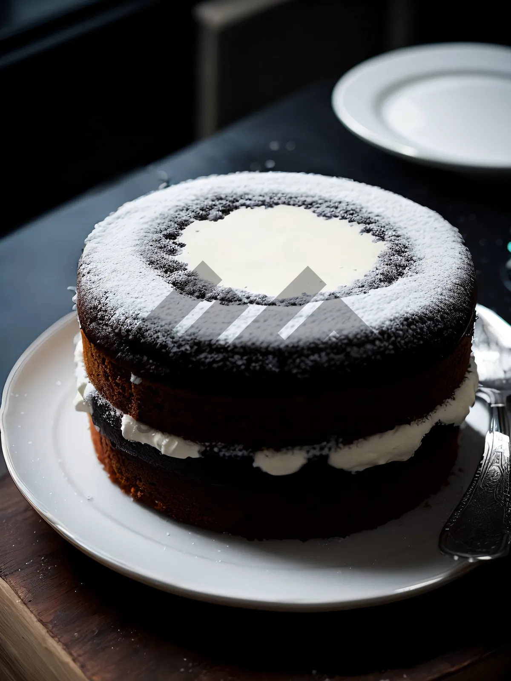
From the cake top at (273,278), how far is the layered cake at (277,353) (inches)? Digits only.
2.7
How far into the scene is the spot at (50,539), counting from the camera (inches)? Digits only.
23.7
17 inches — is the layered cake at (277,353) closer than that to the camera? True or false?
false
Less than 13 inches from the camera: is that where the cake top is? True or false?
false
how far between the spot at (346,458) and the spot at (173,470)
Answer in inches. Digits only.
3.4
